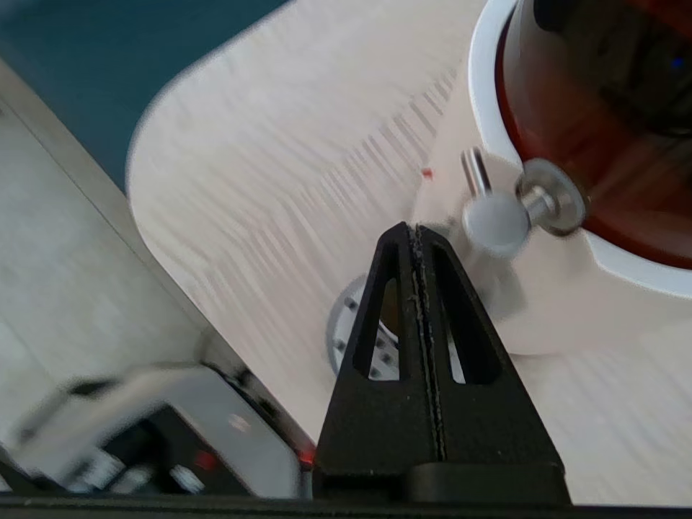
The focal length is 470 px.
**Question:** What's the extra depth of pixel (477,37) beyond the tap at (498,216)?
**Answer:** Roughly 6.4 cm.

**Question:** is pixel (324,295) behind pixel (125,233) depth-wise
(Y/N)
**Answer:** N

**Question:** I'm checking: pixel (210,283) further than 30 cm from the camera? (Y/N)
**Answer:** Y

